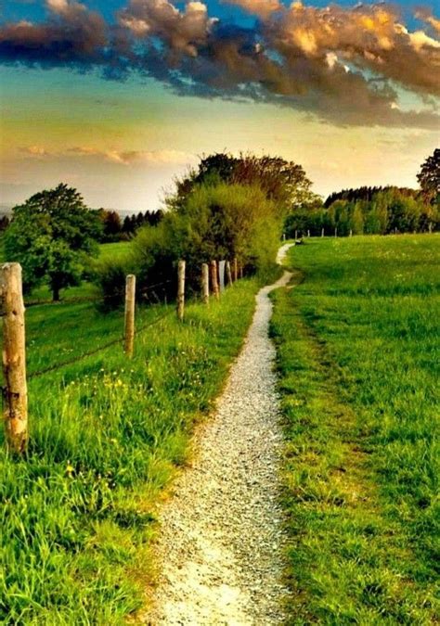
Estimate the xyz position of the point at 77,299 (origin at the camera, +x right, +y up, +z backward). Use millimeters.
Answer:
(-2341, 229, -8367)

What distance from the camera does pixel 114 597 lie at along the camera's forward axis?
3.43 m

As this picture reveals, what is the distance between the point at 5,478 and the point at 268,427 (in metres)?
3.52

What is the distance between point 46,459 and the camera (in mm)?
4863

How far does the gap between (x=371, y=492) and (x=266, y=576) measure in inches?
63.3

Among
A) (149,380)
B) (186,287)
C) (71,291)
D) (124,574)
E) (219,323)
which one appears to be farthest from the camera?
(71,291)

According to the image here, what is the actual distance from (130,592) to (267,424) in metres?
3.72

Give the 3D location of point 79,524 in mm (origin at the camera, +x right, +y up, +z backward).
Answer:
(-1141, -1718, -4133)

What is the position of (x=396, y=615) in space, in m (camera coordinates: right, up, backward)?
(1.17, -1.99, -3.36)

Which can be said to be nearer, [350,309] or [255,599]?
[255,599]

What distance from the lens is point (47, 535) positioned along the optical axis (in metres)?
3.87

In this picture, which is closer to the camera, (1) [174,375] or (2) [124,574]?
(2) [124,574]

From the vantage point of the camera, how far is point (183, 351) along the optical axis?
32.9ft

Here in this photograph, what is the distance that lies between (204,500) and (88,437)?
4.56ft

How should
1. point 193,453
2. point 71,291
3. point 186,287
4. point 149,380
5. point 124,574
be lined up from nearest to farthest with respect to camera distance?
point 124,574
point 193,453
point 149,380
point 186,287
point 71,291

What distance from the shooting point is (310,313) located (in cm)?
1681

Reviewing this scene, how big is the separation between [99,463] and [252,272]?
28.0 meters

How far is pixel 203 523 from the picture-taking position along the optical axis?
460 cm

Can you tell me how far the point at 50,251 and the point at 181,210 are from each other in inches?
916

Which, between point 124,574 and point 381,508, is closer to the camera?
point 124,574

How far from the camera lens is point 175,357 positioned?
955cm

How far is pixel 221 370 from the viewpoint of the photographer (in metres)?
9.72

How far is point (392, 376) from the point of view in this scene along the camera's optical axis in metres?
8.53
